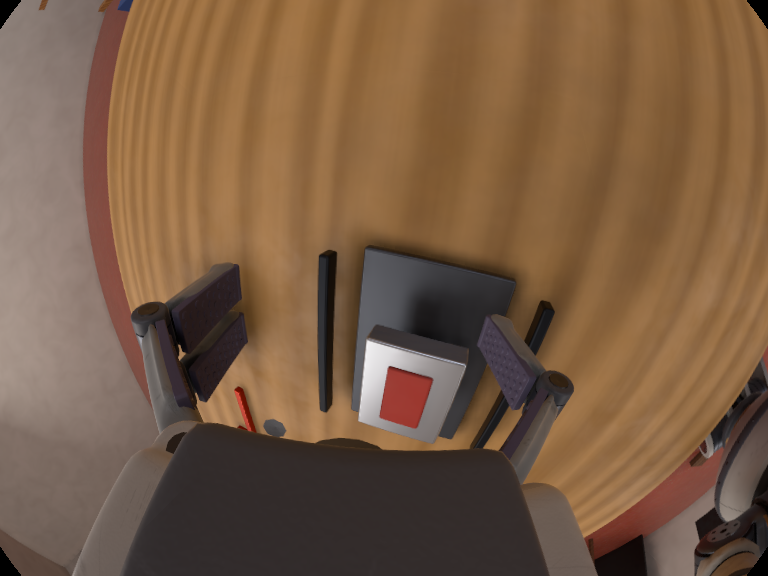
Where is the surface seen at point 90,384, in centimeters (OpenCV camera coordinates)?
(-433.1, 142.4, 228.0)

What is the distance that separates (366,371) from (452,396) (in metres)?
0.055

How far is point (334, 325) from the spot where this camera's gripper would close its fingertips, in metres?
0.098

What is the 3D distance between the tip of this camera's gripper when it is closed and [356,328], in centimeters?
8.9

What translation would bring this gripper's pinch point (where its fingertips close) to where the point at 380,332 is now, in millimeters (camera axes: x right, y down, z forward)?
(8, 12, 32)

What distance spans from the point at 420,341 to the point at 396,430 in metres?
0.075

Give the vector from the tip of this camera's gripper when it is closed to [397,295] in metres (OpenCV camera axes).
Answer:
(0.019, -0.010, 0.054)

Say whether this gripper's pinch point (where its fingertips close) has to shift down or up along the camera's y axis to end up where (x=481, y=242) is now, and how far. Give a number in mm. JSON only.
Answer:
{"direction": "up", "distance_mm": 43}

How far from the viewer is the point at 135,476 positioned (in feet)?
0.079

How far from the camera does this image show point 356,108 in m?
0.153

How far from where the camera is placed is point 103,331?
2546mm

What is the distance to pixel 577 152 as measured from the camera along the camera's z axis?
123 millimetres

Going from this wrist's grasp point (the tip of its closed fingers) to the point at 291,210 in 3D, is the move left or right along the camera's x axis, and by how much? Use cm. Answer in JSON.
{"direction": "left", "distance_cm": 5.9}

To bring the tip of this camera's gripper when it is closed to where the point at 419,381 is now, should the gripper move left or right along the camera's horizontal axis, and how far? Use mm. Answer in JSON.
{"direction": "right", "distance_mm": 31}

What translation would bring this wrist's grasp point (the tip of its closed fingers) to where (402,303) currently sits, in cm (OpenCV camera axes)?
(2.3, -0.4, 5.5)

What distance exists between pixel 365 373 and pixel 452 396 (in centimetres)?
5.5

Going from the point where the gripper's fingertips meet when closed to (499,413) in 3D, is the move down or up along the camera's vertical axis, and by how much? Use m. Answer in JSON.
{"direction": "down", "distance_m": 0.076}

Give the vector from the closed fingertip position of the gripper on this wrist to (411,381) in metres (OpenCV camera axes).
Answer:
(0.027, 0.040, 0.026)

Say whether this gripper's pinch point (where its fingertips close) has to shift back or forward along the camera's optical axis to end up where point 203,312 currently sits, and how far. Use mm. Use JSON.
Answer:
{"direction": "back", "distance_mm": 40}

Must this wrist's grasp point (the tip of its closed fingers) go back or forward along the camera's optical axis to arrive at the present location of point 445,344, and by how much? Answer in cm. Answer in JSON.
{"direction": "forward", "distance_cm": 2.8}
